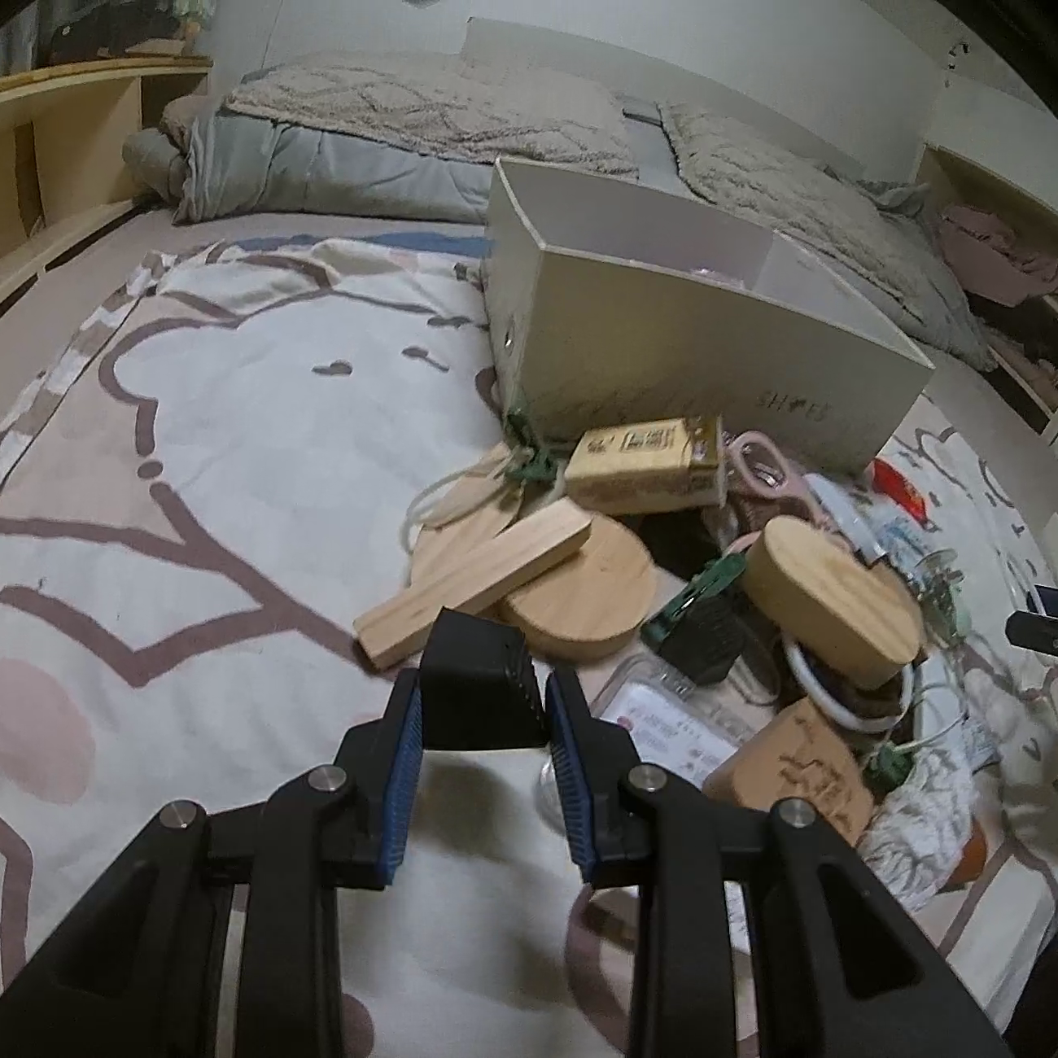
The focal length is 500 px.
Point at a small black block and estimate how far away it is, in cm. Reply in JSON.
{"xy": [479, 692], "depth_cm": 11.1}
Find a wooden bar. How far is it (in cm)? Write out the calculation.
Pixel: (475, 574)
Edges: (364, 649), (586, 512)
Apparent size = √((586 − 364)² + (649 − 512)²) = 261 px
Actual size ≈ 9.9 cm
Depth = focal length × actual size / apparent size = 500 × 9.9 / 261 = 19.0 cm
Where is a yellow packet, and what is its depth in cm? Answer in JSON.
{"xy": [642, 473], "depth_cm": 20.9}
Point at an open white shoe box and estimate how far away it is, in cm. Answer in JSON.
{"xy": [683, 359], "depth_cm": 23.8}
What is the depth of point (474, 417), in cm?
28.1
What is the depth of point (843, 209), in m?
0.668
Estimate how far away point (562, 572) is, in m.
0.196
